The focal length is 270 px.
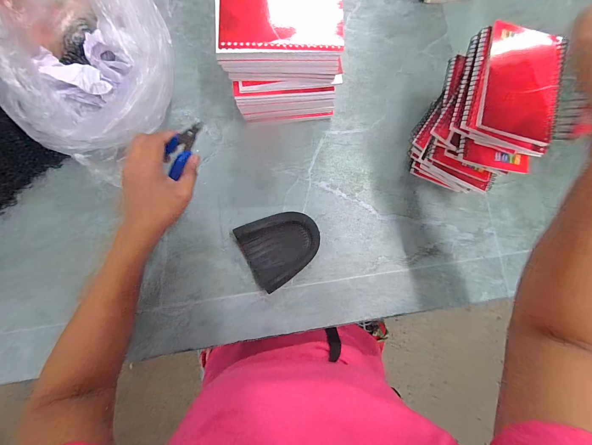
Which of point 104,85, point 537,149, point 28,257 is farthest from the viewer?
point 28,257

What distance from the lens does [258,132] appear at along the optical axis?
0.42m

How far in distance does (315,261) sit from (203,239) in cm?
16.9

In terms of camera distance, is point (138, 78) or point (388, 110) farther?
point (388, 110)

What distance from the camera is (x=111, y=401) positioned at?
1.045ft

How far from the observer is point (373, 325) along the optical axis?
0.55 m

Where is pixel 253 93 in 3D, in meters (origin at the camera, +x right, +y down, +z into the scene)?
(-0.056, -0.169, 0.357)

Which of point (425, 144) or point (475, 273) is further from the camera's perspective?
point (475, 273)

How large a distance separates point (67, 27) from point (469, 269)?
0.72 metres

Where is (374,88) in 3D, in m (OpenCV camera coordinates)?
(0.128, -0.218, 0.443)

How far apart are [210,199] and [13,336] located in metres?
0.34

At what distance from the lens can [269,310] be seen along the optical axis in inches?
15.67

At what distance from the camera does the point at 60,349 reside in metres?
0.30

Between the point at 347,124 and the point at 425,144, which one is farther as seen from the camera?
the point at 347,124

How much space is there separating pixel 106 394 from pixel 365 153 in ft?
1.50

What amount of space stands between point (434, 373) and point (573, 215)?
129.4 cm

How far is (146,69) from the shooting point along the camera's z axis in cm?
32.4

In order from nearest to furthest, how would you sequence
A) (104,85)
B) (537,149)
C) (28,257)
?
(537,149) < (104,85) < (28,257)

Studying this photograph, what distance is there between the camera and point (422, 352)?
1274 mm

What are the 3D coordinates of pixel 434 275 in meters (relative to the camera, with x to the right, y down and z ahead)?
(0.208, 0.079, 0.409)

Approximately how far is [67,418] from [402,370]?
133.4cm

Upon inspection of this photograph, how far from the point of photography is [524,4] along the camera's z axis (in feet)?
1.57

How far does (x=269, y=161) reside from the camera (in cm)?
41.8
